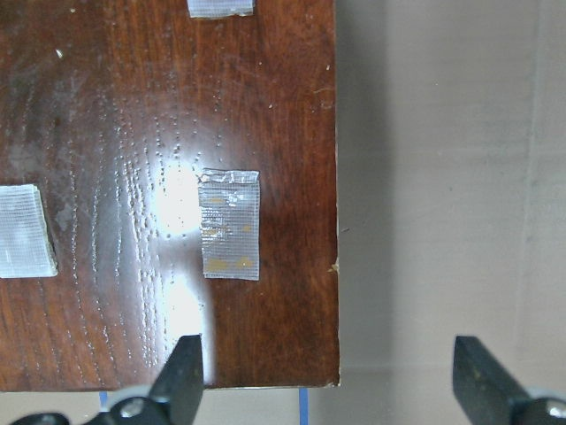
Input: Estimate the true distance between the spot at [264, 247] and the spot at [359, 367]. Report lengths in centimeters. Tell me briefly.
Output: ~29.7 centimeters
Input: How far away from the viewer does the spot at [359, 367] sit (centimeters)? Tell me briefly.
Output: 45.9 centimeters from the camera.
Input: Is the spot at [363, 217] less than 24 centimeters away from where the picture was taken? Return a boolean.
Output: false
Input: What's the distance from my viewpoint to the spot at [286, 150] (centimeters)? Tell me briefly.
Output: Close to 21.2 centimeters.
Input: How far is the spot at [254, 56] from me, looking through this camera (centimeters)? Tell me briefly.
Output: That's 20.3 centimeters.
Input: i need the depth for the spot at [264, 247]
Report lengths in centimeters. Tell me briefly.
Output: It's about 22.3 centimeters away.
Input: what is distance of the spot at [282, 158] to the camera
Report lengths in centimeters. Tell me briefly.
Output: I'd estimate 21.3 centimeters.
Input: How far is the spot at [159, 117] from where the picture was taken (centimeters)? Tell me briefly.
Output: Roughly 21.1 centimeters from the viewpoint.
